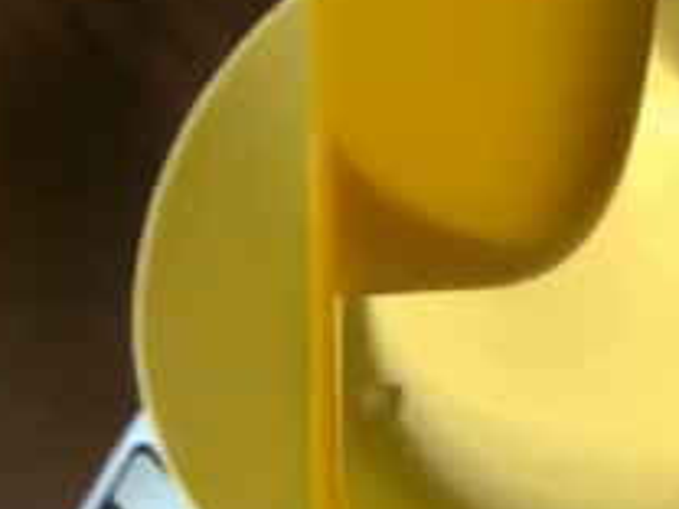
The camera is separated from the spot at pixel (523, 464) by 185 mm.
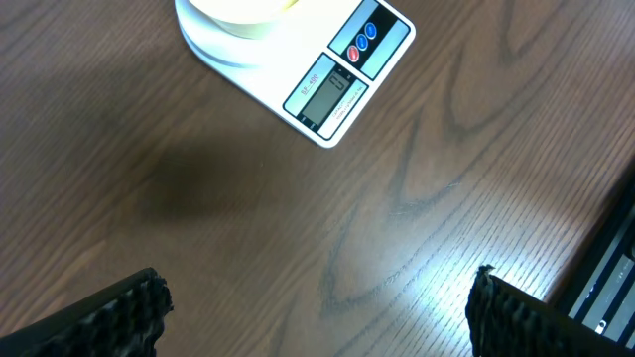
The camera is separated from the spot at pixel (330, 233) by 308 mm.
